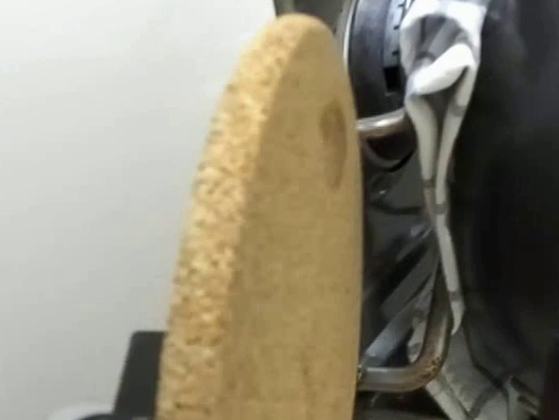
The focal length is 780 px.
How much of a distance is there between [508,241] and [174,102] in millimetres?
122

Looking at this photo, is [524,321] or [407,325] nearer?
[524,321]

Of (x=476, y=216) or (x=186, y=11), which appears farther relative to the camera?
(x=476, y=216)

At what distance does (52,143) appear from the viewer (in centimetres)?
17.4

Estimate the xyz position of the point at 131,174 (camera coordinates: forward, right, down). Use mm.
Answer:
(197, -38, -9)

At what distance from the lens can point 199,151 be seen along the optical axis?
0.726 ft

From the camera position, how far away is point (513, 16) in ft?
0.900

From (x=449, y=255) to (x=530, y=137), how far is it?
5.5 cm

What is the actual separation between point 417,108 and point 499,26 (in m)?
0.042

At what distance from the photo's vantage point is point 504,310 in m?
0.278

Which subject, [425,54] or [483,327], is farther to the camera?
[483,327]

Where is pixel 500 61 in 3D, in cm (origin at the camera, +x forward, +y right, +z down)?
(26.4, 7.1, -4.7)

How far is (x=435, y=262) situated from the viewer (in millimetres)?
299

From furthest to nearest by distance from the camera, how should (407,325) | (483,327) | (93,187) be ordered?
1. (407,325)
2. (483,327)
3. (93,187)

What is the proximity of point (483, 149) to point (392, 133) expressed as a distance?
0.030m

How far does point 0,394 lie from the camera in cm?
16.0

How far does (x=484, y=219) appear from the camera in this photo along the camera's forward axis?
10.58 inches

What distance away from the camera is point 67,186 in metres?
0.178

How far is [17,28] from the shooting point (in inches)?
6.52

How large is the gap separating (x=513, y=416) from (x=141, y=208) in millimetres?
220

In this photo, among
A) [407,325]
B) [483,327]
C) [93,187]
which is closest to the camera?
[93,187]

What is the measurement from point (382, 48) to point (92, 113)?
169mm

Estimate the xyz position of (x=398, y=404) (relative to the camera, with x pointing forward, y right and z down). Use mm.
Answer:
(308, 47, 77)
